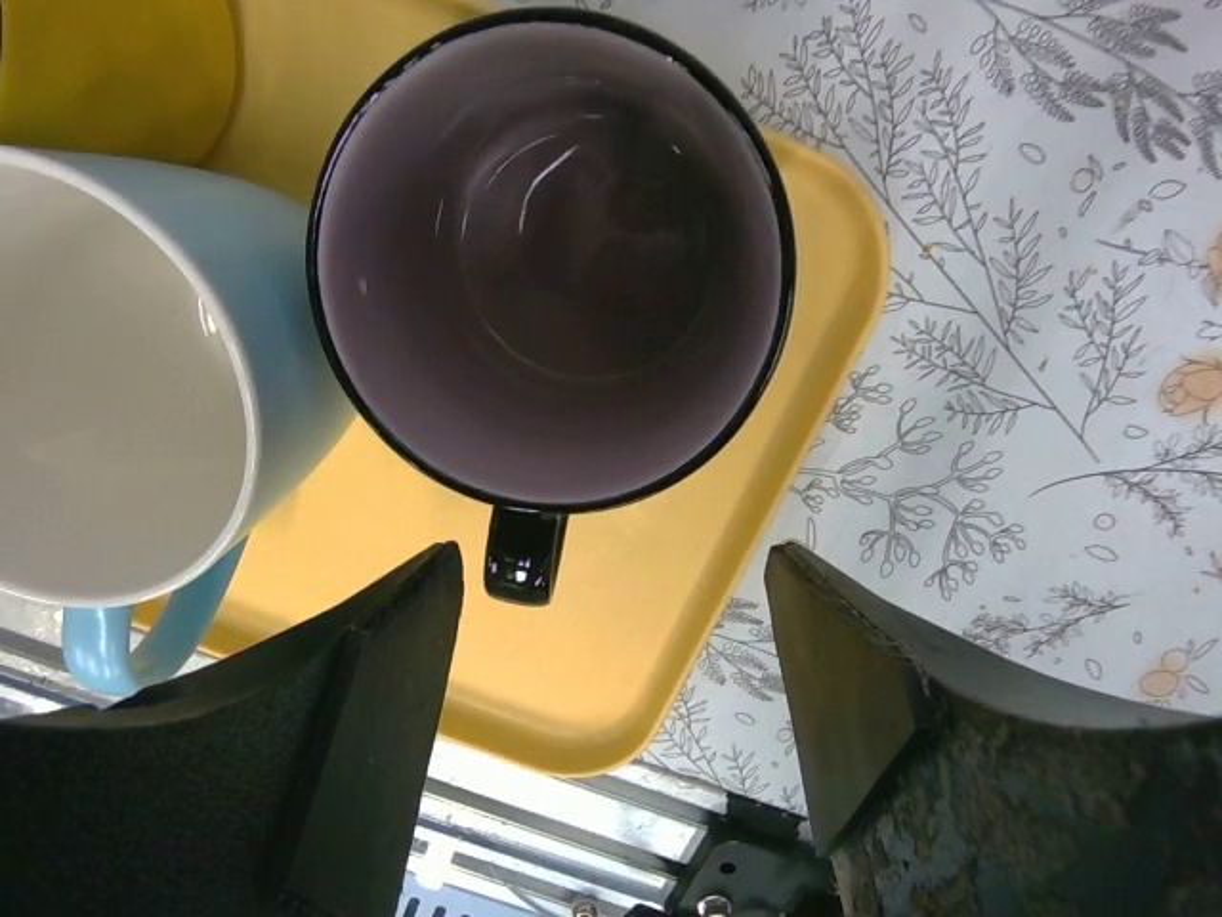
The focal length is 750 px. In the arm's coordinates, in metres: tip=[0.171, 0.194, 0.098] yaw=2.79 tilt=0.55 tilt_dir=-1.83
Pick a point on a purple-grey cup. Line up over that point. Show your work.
Purple-grey cup: at (554, 258)
Spot straight below the gripper: (634, 432)
Gap right in the image: about -0.020 m
Gap up in the image: about 0.054 m
Image right, in the arm's axes = (cos(yaw), sin(yaw)) = (cos(2.79), sin(2.79)) = (-0.939, 0.344)
Image up, in the arm's axes = (-sin(yaw), cos(yaw)) = (-0.344, -0.939)
Move = gap right * image right + gap up * image up = -0.020 * (-0.939, 0.344) + 0.054 * (-0.344, -0.939) = (0.000, -0.058) m
New position = tip + move = (0.171, 0.194) + (0.000, -0.058) = (0.171, 0.136) m
Length of the move = sqrt(0.000^2 + (-0.058)^2) = 0.058 m
Lined up already (within 0.02 m)? 0.058 >= 0.02, so no
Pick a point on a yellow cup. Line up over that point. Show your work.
Yellow cup: at (125, 77)
Spot straight below the gripper: (634, 432)
Gap right in the image: about -0.106 m
Gap up in the image: about 0.094 m
Image right, in the arm's axes = (cos(yaw), sin(yaw)) = (cos(2.79), sin(2.79)) = (-0.939, 0.344)
Image up, in the arm's axes = (-sin(yaw), cos(yaw)) = (-0.344, -0.939)
Move = gap right * image right + gap up * image up = -0.106 * (-0.939, 0.344) + 0.094 * (-0.344, -0.939) = (0.067, -0.125) m
New position = tip + move = (0.171, 0.194) + (0.067, -0.125) = (0.238, 0.069) m
Length of the move = sqrt(0.067^2 + (-0.125)^2) = 0.142 m
Lined up already (within 0.02 m)? 0.142 >= 0.02, so no
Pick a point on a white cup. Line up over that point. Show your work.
White cup: at (111, 438)
Spot straight below the gripper: (634, 432)
Gap right in the image: about -0.112 m
Gap up in the image: about 0.020 m
Image right, in the arm's axes = (cos(yaw), sin(yaw)) = (cos(2.79), sin(2.79)) = (-0.939, 0.344)
Image up, in the arm's axes = (-sin(yaw), cos(yaw)) = (-0.344, -0.939)
Move = gap right * image right + gap up * image up = -0.112 * (-0.939, 0.344) + 0.020 * (-0.344, -0.939) = (0.098, -0.057) m
New position = tip + move = (0.171, 0.194) + (0.098, -0.057) = (0.269, 0.137) m
Length of the move = sqrt(0.098^2 + (-0.057)^2) = 0.113 m
Lined up already (within 0.02 m)? 0.113 >= 0.02, so no
